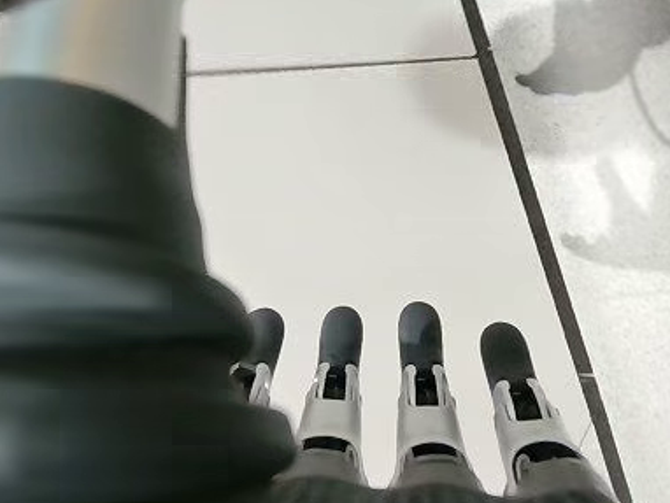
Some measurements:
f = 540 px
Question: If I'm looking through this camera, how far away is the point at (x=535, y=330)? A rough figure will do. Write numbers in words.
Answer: forty-nine centimetres

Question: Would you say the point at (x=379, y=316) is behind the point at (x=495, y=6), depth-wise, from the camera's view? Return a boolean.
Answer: false

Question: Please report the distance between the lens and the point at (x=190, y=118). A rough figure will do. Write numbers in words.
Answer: twenty-seven centimetres

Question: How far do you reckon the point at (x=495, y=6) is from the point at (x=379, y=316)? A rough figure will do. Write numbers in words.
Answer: thirty-eight centimetres

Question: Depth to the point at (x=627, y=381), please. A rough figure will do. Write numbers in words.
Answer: fifty-seven centimetres

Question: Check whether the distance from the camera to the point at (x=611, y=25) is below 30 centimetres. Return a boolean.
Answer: false

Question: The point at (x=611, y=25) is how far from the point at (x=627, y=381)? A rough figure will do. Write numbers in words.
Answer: thirty-six centimetres

